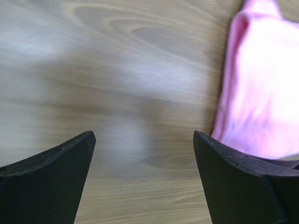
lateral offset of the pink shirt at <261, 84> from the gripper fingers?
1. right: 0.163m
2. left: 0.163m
1
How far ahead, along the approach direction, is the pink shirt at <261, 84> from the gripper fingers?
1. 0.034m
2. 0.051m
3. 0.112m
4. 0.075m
3
